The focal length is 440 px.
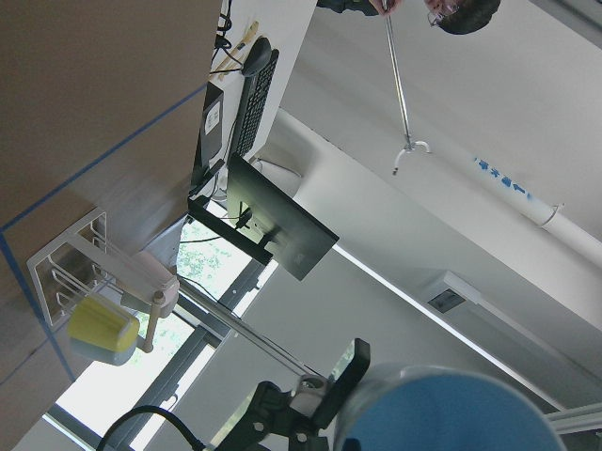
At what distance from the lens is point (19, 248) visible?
56.8cm

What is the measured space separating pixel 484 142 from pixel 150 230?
7.582ft

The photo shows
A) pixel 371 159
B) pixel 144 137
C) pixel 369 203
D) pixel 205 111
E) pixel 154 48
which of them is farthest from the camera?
pixel 369 203

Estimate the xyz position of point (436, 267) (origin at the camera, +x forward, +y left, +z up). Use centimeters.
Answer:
(262.6, -81.3, -23.6)

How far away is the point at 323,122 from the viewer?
7.948ft

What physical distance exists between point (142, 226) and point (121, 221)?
4.14 inches

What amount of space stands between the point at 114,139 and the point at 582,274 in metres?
2.58

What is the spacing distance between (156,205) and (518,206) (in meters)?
2.13

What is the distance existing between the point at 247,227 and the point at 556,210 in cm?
187.6

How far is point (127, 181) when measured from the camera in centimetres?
71.8

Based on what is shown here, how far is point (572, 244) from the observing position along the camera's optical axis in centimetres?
239.5

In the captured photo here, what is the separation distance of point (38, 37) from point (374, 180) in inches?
83.05

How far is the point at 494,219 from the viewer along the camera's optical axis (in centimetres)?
241.3

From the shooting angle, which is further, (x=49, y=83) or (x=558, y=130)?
(x=558, y=130)

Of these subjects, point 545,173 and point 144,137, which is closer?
point 144,137

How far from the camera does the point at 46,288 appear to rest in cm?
69.2

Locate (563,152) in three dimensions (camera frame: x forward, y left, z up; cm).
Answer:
(247.6, -148.9, 42.8)

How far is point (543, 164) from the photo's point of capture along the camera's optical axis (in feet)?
8.47

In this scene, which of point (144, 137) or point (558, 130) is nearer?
point (144, 137)

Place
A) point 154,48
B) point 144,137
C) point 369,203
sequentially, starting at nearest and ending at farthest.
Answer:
point 154,48 < point 144,137 < point 369,203

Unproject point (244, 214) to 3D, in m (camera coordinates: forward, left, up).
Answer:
(1.242, 0.163, 0.038)

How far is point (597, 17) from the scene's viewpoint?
39.7cm

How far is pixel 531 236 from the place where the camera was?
2427 millimetres
